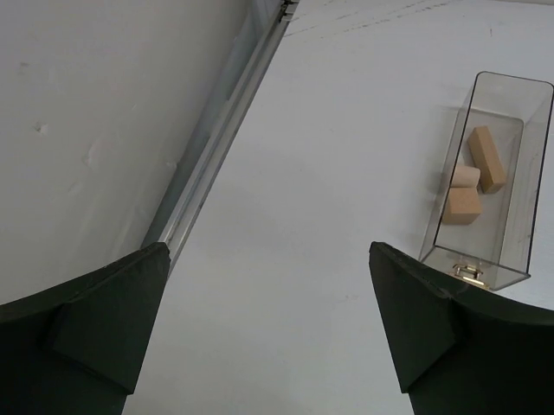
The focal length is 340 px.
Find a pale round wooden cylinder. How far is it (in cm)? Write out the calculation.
Pixel: (466, 176)
Opposite edges: (453, 176), (479, 176)
Size in the image = 479 - 453 = 26 px
Real size: about 2.8 cm
Depth = focal length * real size / size in the image = 340 * 2.8 / 26 = 36.6 cm
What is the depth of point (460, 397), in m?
0.076
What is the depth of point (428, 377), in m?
0.091
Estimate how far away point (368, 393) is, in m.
0.315
